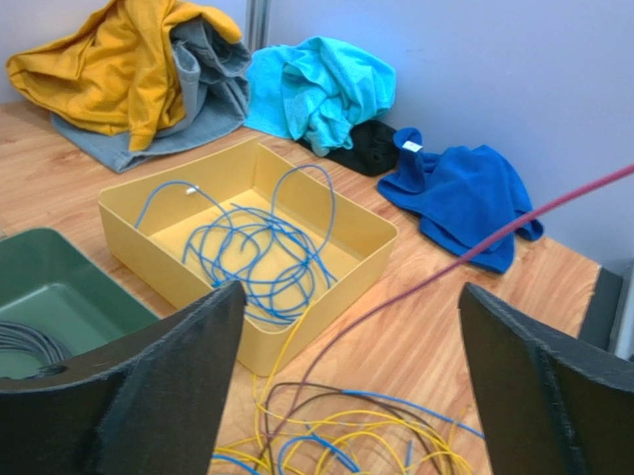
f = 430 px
Question: What depth would a depth sensor at the camera report for point (61,129)?
Answer: around 21.0 inches

Question: Assess if point (90,401) is at a larger distance from the camera than point (189,103). True or false?
Answer: false

Question: Give a pixel on a white tag, and its distance along the optical axis in inches.
Answer: (409,146), 22.1 inches

Question: Give the pixel coordinates of a blue cloth.
Answer: (465,198)

Question: Find the yellow plastic tray. Give the pixel, then the depth in inches.
Answer: (157,265), 13.7 inches

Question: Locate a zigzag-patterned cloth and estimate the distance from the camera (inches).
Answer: not in the image

